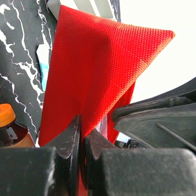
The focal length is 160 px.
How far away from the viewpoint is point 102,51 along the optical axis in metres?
0.10

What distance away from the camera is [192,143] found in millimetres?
147

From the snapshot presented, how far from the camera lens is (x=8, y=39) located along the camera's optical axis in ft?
0.65

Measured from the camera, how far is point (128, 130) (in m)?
0.14

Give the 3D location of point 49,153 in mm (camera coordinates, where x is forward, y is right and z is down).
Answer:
(33, -10, 12)

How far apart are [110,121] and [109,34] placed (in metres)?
0.10

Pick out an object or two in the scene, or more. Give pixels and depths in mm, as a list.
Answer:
- red pouch (91,69): 117 mm

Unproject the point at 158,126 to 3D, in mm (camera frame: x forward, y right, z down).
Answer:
(140, 51, 25)

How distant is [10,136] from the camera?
17.9cm

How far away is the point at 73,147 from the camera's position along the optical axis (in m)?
0.07

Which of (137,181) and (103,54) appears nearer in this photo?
(137,181)

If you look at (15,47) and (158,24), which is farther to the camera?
(158,24)

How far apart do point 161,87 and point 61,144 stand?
62.0 centimetres

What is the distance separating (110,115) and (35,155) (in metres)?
0.14

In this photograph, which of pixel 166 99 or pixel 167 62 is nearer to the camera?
pixel 166 99

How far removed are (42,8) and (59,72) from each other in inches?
6.16

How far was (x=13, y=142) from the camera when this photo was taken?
0.18 meters

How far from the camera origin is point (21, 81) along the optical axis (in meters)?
0.23
